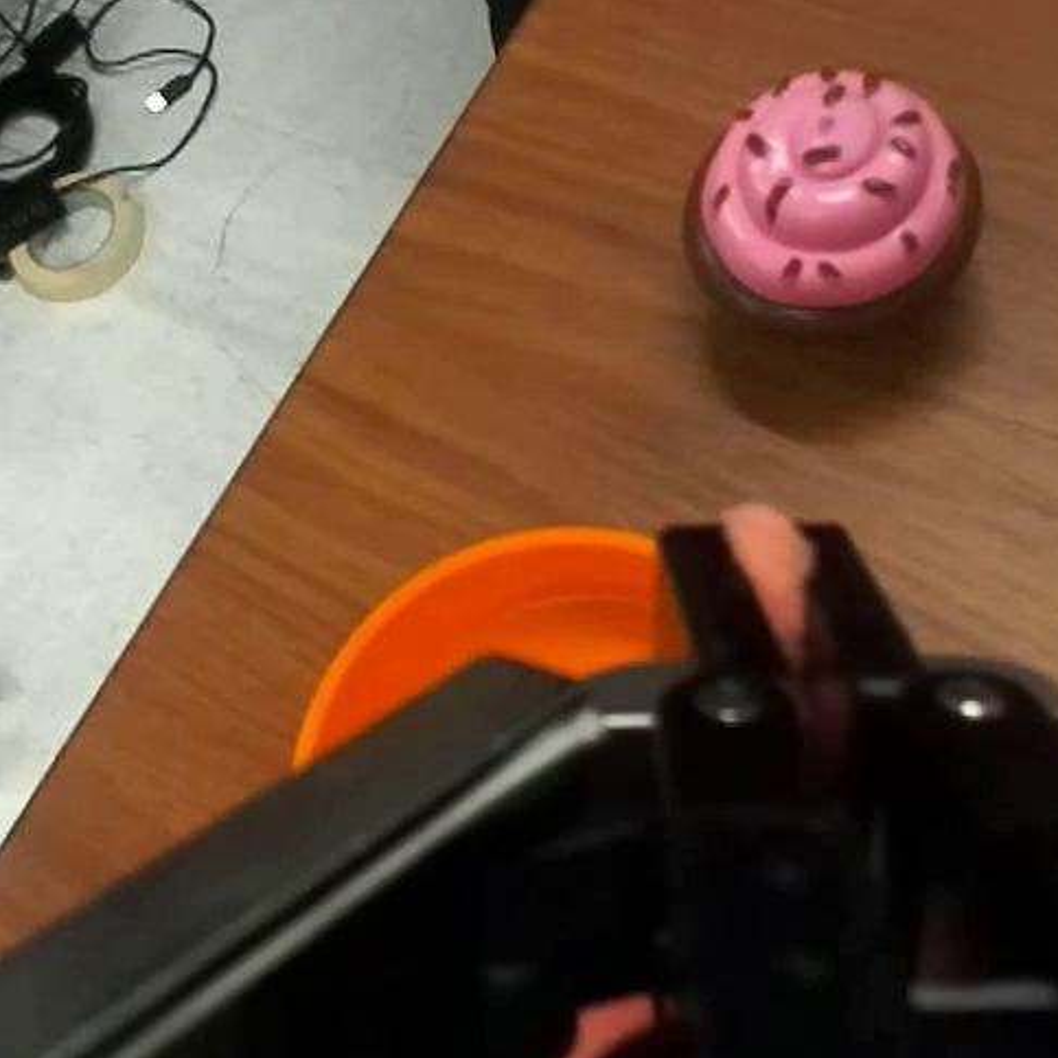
From the image, the width of the pink-topped cupcake is estimated at 4.7 cm.
By my estimate, the pink-topped cupcake is 26.1 cm from the camera.
